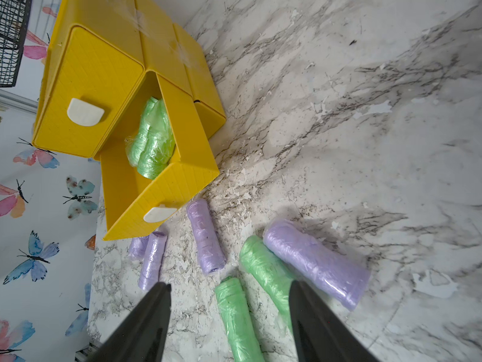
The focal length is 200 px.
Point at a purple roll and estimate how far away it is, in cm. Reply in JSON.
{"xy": [336, 275], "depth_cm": 18.3}
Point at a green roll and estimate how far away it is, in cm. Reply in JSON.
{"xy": [233, 309], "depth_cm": 25.3}
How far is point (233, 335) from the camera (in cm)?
24.3
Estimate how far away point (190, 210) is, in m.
0.333
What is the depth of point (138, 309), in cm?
7.7
